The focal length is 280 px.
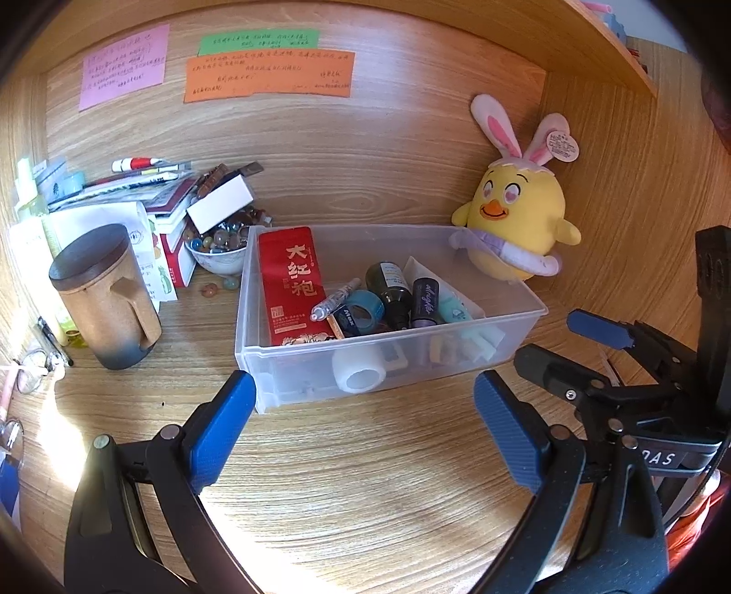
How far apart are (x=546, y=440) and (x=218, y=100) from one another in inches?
15.91

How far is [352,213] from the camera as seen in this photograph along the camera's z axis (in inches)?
15.52

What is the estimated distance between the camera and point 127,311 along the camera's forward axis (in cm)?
17.0

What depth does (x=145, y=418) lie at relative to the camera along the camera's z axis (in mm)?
163

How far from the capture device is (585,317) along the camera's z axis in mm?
164

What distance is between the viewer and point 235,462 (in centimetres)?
15.9

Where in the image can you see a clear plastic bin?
[283, 366]

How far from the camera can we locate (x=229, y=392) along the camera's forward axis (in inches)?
3.55

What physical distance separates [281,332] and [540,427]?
0.637ft

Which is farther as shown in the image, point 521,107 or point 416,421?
point 521,107

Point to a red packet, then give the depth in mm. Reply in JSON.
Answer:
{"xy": [290, 286], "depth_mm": 248}

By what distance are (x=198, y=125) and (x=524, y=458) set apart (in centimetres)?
40.9

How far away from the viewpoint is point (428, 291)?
0.256 m

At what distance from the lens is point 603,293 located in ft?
0.942

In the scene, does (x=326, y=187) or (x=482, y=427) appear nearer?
(x=482, y=427)

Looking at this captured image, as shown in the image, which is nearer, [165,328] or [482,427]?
[482,427]

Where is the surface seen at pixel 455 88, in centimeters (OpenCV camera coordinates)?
(12.7, -29.1, 30.2)

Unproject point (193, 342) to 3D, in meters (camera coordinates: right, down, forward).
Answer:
(-0.168, 0.046, 0.235)

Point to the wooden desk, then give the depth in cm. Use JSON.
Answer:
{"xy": [366, 480], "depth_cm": 16.5}

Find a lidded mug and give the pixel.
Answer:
(105, 297)

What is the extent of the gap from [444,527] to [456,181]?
1.442 ft
